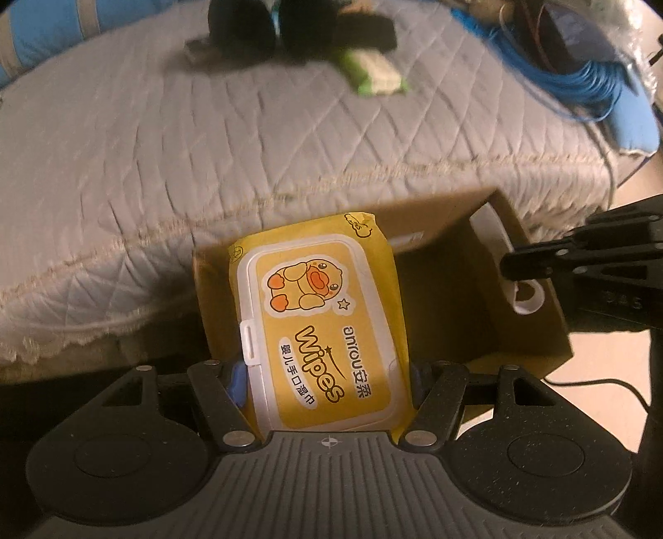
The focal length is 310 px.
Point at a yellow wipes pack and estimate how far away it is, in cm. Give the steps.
Location: (316, 287)
Edge pixels: (242, 343), (402, 315)
Span in pixels = √((402 - 242)² + (343 - 315)²) = 162 px
Real span ≈ 6.3 cm
Depth = focal length × real span / span in pixels = 310 × 6.3 / 162 = 12.1 cm
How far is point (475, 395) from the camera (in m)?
0.081
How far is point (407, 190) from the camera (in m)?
0.286
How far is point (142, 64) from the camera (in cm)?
28.0
